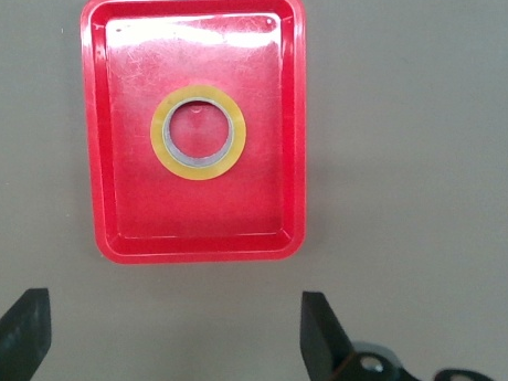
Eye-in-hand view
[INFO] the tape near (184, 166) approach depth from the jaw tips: 0.344 metres
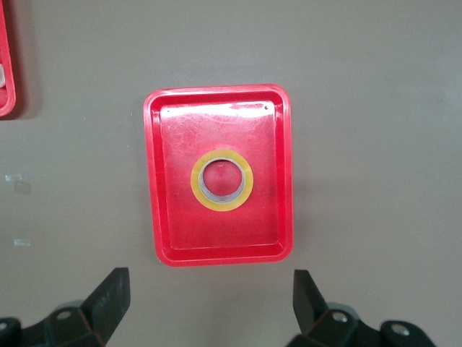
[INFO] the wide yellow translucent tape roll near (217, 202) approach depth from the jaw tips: 0.340 metres
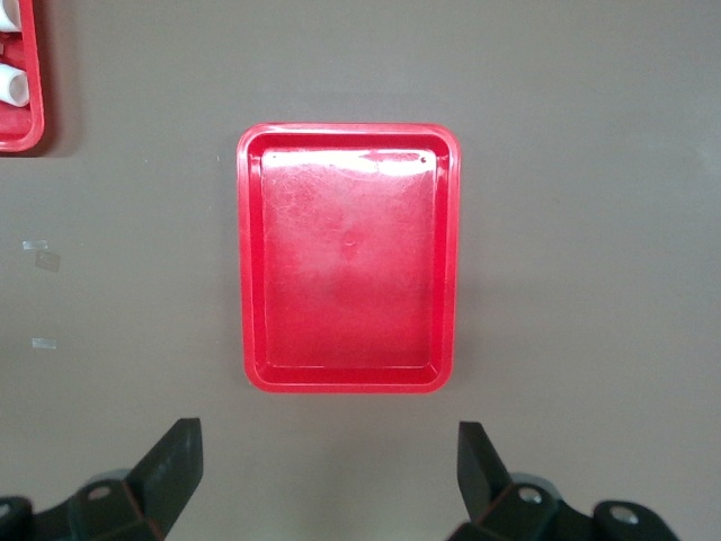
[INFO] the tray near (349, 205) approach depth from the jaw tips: 0.403 metres
